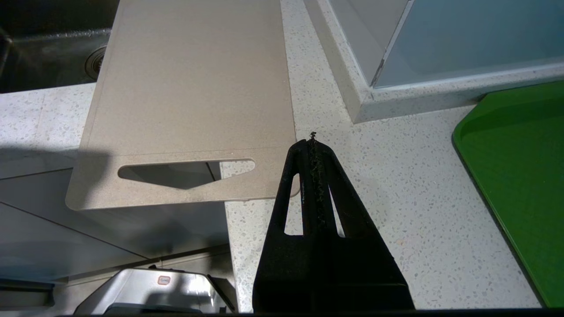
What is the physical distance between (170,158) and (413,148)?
287 mm

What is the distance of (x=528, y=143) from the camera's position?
13.96 inches

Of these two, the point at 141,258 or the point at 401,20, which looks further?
the point at 141,258

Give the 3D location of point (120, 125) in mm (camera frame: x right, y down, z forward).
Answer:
(-195, -42, 338)

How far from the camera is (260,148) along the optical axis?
1.088 feet

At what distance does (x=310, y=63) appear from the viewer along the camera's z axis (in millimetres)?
396

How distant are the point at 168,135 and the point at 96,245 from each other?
57.9 cm

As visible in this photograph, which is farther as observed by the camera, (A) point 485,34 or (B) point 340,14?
(B) point 340,14

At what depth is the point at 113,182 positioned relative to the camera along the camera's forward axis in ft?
1.00

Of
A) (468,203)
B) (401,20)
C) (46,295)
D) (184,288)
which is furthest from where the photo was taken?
(46,295)

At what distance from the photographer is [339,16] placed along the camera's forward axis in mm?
359

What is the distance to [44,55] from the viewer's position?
66.0 cm

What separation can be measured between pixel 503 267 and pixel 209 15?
491 millimetres

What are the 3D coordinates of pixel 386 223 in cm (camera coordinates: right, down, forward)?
(11.0, 6.7, 30.2)

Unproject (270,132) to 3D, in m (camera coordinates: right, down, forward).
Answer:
(-0.015, -0.034, 0.342)

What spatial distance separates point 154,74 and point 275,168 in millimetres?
209

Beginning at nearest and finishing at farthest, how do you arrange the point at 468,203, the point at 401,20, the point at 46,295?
the point at 401,20
the point at 468,203
the point at 46,295

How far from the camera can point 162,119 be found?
344 mm

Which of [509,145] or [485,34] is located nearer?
[485,34]

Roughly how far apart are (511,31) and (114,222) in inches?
28.69

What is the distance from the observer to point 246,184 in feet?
1.02

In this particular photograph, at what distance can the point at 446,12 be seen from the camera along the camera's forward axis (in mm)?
247

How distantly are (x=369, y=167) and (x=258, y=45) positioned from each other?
0.758ft
